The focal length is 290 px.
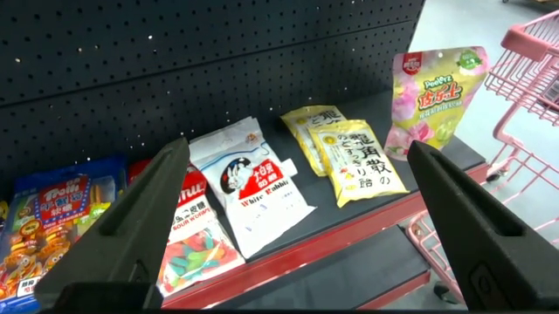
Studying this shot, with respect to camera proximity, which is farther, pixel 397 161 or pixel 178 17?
pixel 397 161

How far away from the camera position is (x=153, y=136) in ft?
1.812

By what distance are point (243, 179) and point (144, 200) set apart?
384 mm

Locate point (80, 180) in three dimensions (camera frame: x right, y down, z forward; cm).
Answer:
(-34.1, 3.0, 49.2)

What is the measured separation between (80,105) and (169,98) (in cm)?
13.8

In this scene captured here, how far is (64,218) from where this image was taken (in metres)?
0.442

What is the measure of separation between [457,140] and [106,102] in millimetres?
684

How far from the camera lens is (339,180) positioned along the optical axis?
50.5 centimetres

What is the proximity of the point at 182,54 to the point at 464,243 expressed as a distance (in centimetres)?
49.1

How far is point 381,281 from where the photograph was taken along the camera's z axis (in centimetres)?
80.6

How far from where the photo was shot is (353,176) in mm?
506

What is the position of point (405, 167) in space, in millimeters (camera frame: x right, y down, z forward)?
(247, 9, 556)

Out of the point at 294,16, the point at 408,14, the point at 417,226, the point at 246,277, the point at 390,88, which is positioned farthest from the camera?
the point at 417,226

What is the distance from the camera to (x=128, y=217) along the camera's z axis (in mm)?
87

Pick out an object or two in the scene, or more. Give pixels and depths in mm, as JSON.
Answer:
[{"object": "white bag", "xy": [249, 187], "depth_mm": 471}, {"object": "pink-green pouch", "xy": [431, 96], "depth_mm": 495}]

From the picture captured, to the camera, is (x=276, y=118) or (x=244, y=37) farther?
(x=276, y=118)

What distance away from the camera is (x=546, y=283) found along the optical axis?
0.214 feet

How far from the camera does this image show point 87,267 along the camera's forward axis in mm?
69
